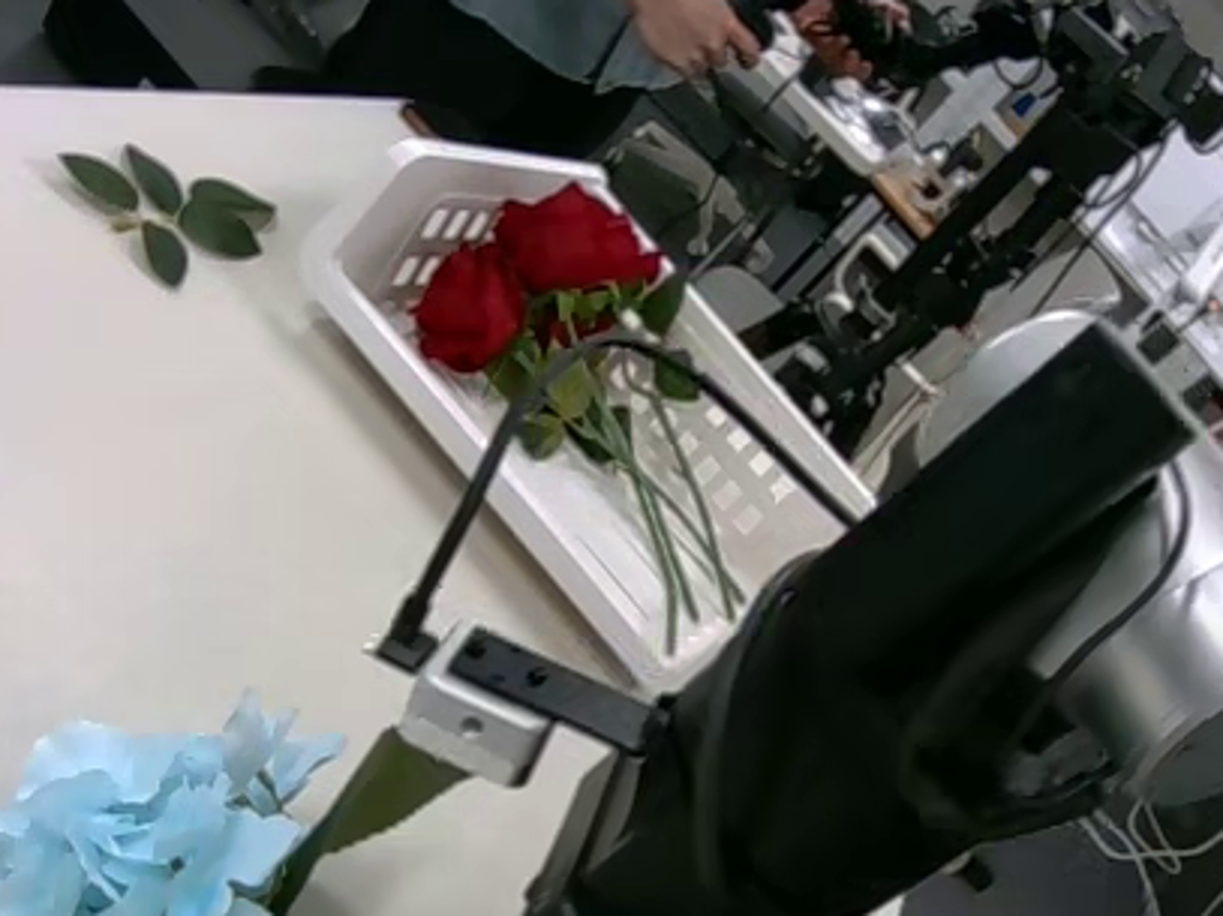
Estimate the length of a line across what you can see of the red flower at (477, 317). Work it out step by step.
Physical size ~ 6.8 cm
Edge pixels: (432, 273), (507, 347)
Size in the image = sqrt((507 - 432)**2 + (347 - 273)**2) = 105 px
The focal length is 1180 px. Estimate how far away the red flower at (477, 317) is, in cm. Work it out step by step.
Distance = focal length * physical size / size in the image = 1180 * 6.8 / 105 = 76.4 cm
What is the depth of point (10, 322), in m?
0.56
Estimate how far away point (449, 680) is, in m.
0.33
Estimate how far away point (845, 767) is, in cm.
28.4
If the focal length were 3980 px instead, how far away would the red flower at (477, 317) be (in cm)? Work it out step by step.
Distance = focal length * physical size / size in the image = 3980 * 6.8 / 105 = 257.8 cm
